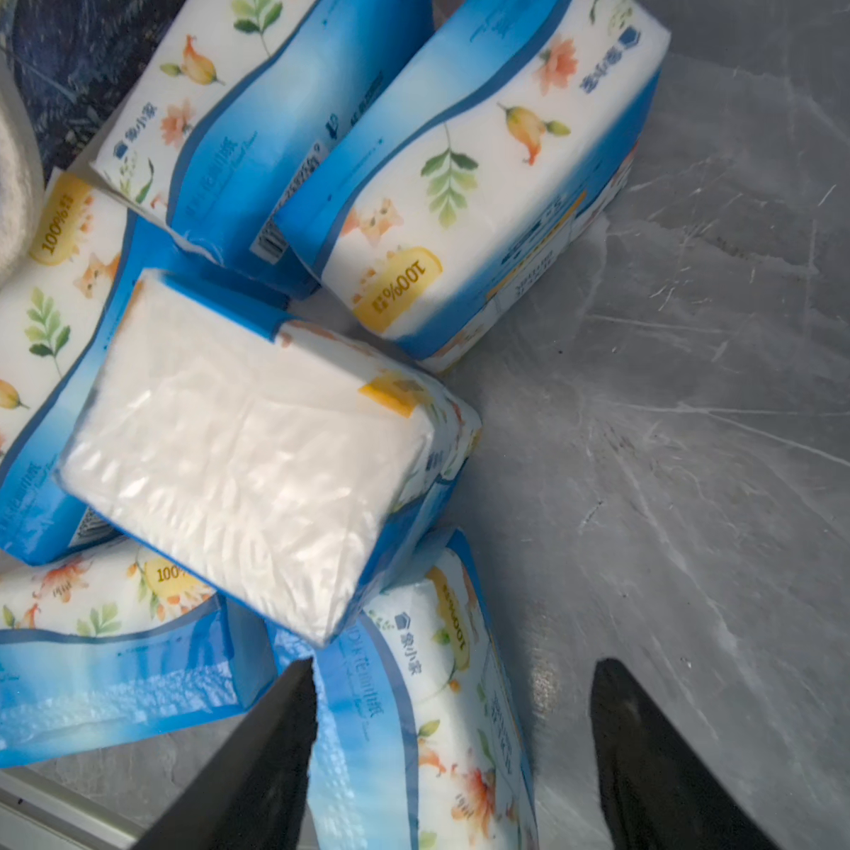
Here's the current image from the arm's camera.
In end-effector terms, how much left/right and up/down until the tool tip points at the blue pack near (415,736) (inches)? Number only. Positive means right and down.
(-0.6, 2.8)
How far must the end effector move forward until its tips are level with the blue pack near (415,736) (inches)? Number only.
1.4
